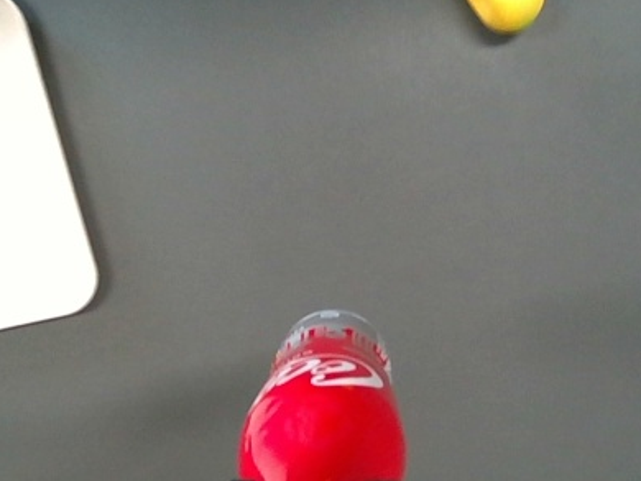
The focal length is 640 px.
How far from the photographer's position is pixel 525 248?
538 millimetres

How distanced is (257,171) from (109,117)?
0.12 metres

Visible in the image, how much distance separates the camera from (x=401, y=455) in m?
0.17

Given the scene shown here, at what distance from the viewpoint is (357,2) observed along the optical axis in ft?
1.70

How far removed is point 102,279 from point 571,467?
0.45 m

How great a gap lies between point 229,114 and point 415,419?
1.002ft

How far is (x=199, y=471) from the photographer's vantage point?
54.9 cm

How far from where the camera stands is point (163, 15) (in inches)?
20.35

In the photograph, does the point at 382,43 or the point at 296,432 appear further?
the point at 382,43

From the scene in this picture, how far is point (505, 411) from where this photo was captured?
55.1 centimetres

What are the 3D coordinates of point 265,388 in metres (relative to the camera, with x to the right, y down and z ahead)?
(-0.017, 0.045, 0.191)

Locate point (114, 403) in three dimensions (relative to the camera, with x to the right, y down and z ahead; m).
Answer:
(-0.178, 0.141, 0.543)

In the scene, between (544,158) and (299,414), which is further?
(544,158)

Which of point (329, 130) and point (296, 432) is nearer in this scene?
point (296, 432)

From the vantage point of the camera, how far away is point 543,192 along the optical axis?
0.53 m

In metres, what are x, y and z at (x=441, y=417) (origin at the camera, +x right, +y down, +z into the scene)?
(0.108, 0.159, 0.550)

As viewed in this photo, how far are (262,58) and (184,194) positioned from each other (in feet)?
0.41

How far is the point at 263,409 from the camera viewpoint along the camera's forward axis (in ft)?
0.58

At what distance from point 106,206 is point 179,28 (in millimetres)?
153

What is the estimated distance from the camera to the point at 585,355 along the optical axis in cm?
54.7

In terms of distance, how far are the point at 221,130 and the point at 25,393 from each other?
0.28 meters
